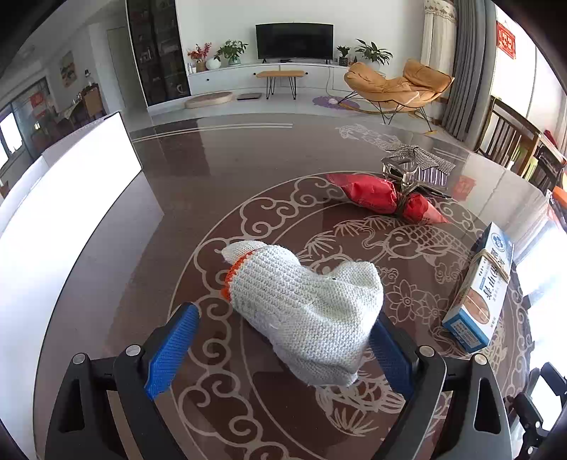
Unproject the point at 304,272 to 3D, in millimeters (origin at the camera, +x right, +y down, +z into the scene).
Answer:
(12, 12, 100)

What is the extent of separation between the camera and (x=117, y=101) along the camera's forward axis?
2.536m

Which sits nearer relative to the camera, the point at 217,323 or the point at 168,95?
the point at 217,323

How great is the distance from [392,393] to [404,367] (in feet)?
0.202

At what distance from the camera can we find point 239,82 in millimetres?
2002

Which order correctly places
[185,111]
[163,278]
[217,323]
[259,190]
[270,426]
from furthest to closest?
[185,111] → [259,190] → [163,278] → [217,323] → [270,426]

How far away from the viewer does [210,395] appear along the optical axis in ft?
0.335

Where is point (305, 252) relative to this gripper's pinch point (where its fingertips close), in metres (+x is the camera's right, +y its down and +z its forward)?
(0.020, -0.030, 0.031)

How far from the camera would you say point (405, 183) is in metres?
0.169

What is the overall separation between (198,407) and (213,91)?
2.935 m

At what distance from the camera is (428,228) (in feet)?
0.562

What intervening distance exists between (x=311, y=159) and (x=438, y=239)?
6.48 inches

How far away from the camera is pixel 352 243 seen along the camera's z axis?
0.540 feet

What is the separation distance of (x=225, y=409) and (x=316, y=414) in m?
0.052

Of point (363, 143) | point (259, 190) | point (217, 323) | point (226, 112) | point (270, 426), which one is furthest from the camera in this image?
point (226, 112)

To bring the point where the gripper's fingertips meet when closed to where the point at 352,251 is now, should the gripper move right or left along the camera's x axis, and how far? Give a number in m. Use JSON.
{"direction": "right", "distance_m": 0.057}

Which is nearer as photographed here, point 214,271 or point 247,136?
point 214,271

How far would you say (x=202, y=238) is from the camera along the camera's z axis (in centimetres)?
17.4

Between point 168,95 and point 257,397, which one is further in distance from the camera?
point 168,95

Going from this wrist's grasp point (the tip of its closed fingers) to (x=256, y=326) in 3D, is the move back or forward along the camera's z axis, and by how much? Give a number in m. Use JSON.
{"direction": "back", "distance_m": 0.030}

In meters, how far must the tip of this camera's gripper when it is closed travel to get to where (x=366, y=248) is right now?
0.083

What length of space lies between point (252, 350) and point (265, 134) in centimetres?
27.9

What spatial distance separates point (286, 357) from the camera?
3.44 inches

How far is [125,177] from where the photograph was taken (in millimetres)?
230

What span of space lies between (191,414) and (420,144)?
17.35 inches

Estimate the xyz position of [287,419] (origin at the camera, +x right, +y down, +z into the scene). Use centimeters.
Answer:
(0.5, 9.7, 9.3)

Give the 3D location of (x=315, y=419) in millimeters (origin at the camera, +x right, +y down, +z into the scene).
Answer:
(21, 98, 92)
